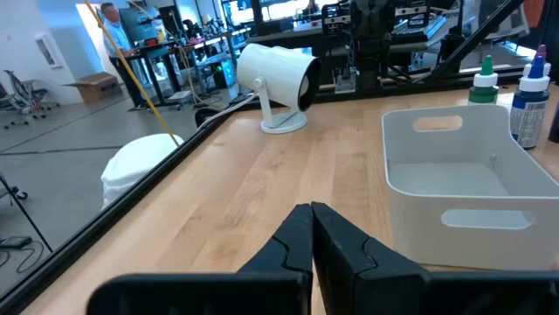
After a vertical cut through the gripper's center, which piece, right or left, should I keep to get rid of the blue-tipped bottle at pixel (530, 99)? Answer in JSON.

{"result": "left"}

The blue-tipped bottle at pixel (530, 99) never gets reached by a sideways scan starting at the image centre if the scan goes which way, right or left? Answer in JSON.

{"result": "left"}

